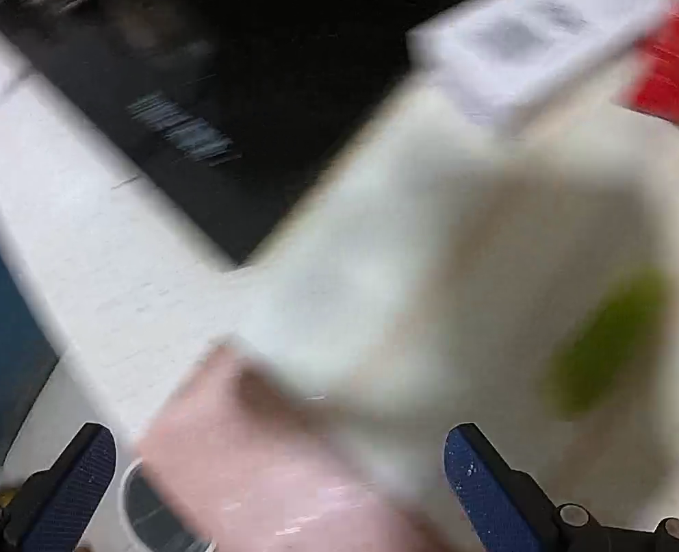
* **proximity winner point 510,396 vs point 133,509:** Point 510,396
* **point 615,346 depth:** 0.134 metres
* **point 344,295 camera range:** 0.160 metres
